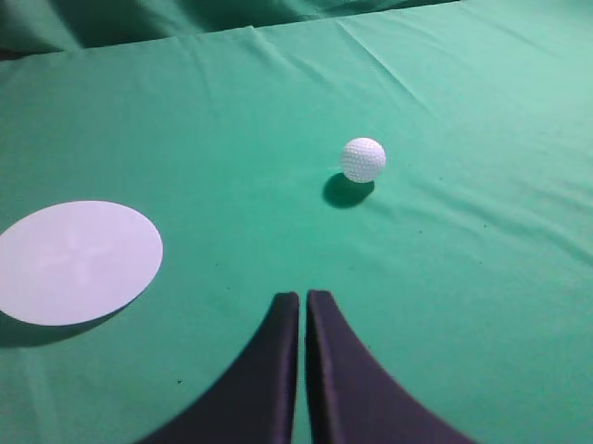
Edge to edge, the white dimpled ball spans 1.5 inches.
